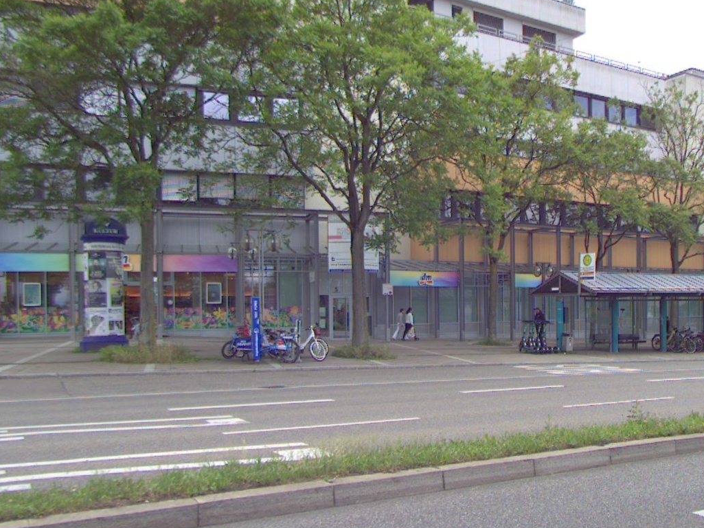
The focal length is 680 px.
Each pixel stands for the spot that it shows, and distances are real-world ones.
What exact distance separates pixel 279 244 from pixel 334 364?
29.0 ft

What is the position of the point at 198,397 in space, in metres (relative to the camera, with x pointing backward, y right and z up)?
(-12.11, -2.70, -2.29)

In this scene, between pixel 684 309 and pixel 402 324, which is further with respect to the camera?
pixel 684 309

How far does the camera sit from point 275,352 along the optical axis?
817 inches

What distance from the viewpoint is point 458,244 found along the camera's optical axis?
1331 inches

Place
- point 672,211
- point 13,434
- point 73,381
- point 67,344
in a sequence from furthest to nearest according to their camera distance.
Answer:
point 672,211 → point 67,344 → point 73,381 → point 13,434

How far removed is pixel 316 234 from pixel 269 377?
18.1 metres

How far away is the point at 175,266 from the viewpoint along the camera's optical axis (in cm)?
2961

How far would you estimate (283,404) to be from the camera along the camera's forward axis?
1124 centimetres

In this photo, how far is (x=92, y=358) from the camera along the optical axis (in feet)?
61.1

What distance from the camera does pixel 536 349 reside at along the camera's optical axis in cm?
2543

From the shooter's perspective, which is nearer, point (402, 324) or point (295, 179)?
point (295, 179)

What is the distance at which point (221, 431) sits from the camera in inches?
334

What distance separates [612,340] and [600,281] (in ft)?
12.1

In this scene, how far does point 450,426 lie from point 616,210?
23.5 meters

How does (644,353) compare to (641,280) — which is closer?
(644,353)

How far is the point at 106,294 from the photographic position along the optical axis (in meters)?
22.6

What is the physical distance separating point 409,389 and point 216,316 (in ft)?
66.0

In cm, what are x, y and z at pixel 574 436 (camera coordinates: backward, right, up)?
(-647, 221, -164)

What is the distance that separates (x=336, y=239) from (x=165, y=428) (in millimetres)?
22126

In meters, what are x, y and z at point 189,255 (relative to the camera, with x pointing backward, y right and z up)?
(-29.72, -6.88, 0.29)

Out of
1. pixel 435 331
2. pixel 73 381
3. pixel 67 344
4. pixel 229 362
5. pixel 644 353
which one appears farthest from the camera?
pixel 435 331

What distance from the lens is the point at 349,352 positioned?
22217 mm
